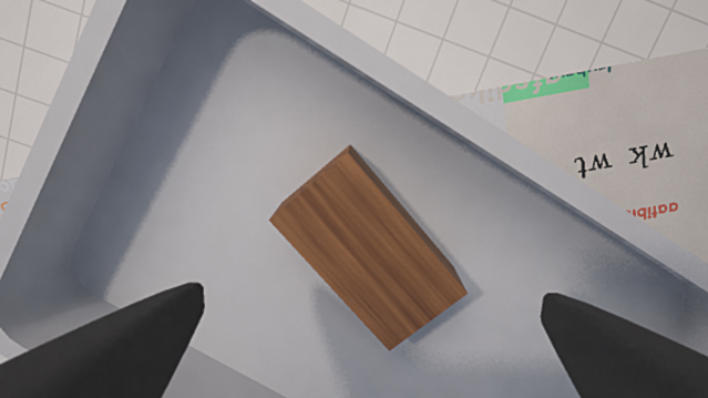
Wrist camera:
1. So how far away from us is the block at 368,248 in this picture? Give it in inches. Roughly is fine. Digits only.
7
2. Estimate the camera's range to the tray at 243,132. Give it in inches. Roughly is fine. Digits only.
7
3. Between point 350,333 and point 552,185, which is at greater depth?
point 350,333
